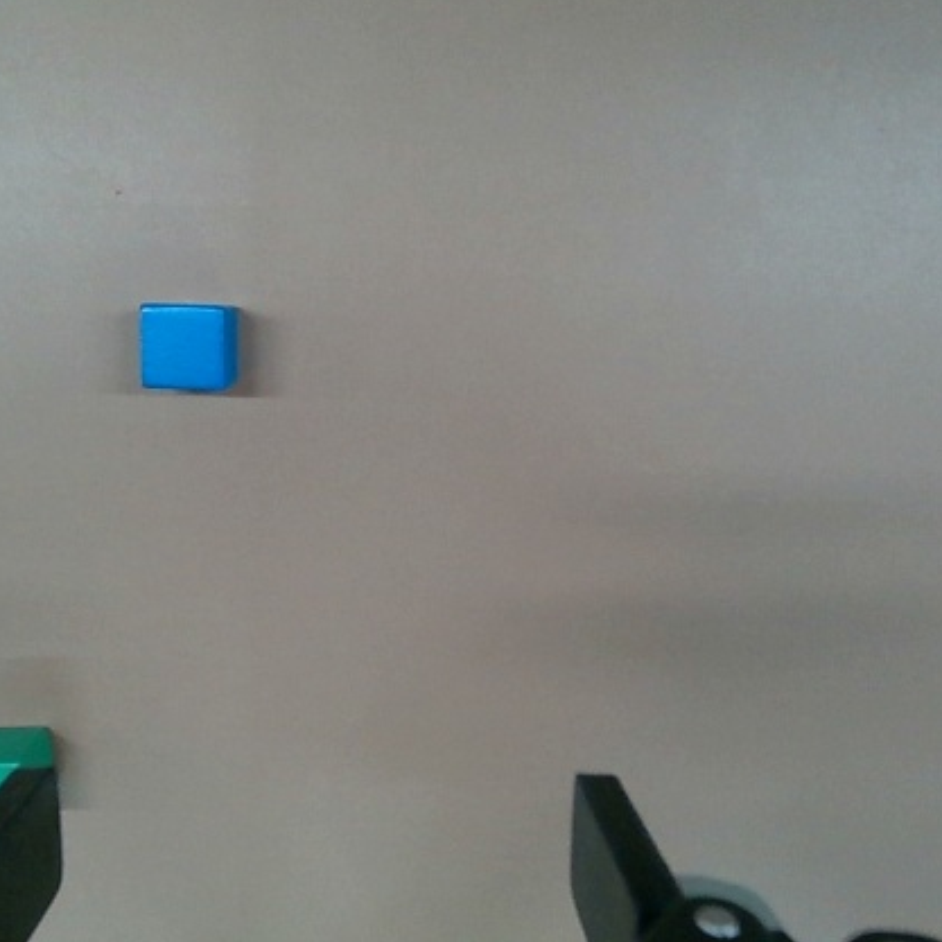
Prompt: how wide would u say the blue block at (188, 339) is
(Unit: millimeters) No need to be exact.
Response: 57 millimetres

